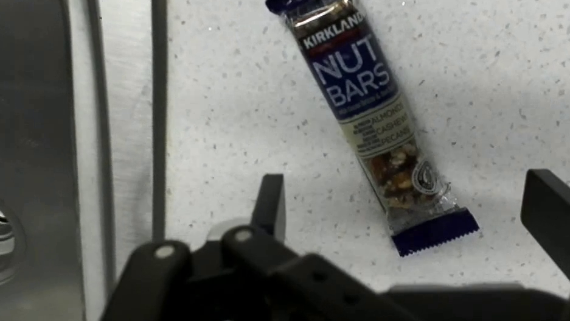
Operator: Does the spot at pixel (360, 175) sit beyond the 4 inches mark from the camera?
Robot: Yes
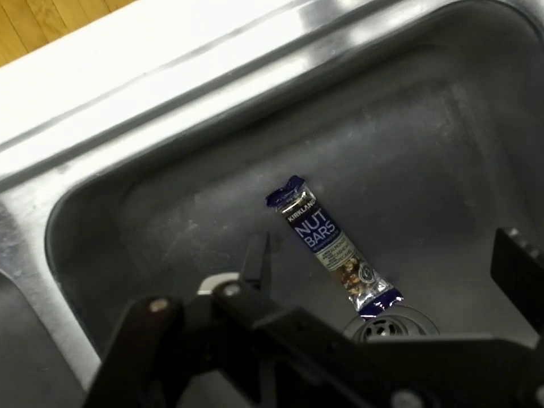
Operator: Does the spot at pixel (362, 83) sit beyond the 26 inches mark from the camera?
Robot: No
